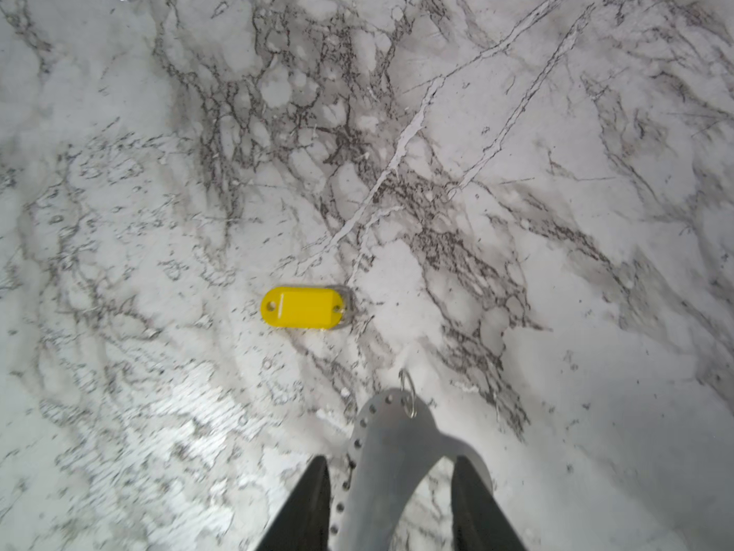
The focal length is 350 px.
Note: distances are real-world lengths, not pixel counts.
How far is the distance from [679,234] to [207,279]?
28.4 centimetres

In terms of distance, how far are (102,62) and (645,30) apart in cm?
38.5

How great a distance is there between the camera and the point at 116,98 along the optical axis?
0.263 m

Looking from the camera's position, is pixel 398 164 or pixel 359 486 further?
pixel 398 164

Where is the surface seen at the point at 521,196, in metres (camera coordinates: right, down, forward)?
(0.096, -0.045, 0.210)

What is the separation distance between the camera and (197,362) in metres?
0.212

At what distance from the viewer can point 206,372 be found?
0.690ft

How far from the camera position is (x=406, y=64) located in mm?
241

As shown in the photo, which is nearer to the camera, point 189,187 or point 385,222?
point 385,222

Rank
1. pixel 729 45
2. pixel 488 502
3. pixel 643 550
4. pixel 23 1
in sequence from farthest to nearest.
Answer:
1. pixel 23 1
2. pixel 729 45
3. pixel 643 550
4. pixel 488 502

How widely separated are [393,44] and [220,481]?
27.8 cm

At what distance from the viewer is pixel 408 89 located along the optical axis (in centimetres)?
23.6

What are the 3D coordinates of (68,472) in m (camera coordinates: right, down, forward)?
(-0.165, 0.103, 0.207)

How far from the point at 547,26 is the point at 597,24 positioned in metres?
0.034

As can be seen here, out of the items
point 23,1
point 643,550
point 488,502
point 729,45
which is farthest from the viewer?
point 23,1

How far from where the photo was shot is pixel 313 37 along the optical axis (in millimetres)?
255

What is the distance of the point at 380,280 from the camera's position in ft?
0.687

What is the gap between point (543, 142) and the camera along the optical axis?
21.6 centimetres

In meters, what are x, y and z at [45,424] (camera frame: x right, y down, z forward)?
(-0.183, 0.080, 0.215)

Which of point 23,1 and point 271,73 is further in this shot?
point 23,1

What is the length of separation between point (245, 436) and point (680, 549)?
22.8 cm

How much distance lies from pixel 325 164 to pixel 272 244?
59 mm

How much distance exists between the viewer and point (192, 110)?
253mm
